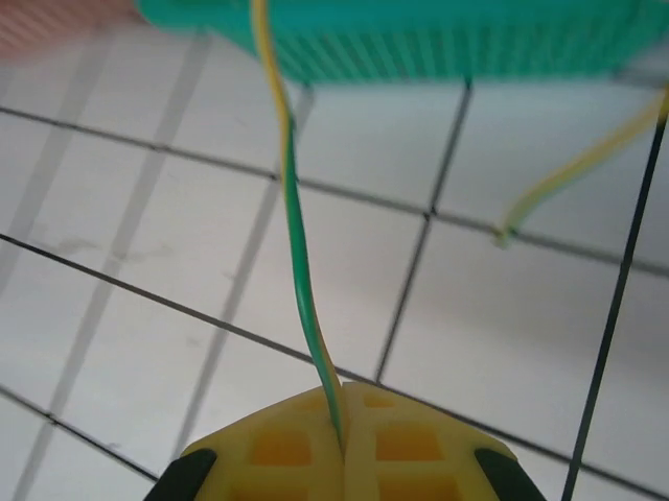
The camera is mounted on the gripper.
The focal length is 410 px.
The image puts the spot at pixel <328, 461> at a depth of 6.1 cm.
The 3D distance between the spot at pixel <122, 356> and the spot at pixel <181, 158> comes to 14.2 cm.
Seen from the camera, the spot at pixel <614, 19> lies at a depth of 14.8 cm.
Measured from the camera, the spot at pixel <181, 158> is 29.3 cm away.
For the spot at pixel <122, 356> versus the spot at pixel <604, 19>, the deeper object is the spot at pixel <122, 356>.
